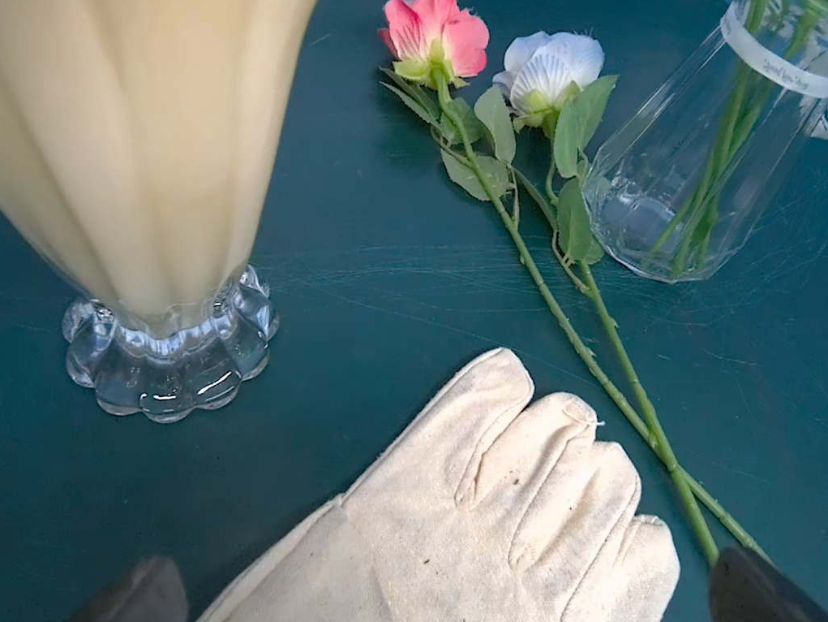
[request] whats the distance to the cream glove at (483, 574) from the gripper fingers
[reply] 0.156 m.
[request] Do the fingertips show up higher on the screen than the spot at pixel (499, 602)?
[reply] Yes.
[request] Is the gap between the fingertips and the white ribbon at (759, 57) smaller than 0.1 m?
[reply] No.
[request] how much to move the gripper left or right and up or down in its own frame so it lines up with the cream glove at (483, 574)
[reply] 0.014 m to the right and 0.131 m down.
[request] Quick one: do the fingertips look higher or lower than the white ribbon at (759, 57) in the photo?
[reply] Lower.
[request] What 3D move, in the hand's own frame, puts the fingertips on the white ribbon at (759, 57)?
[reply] 0.153 m to the right, 0.044 m up and 0.217 m forward.
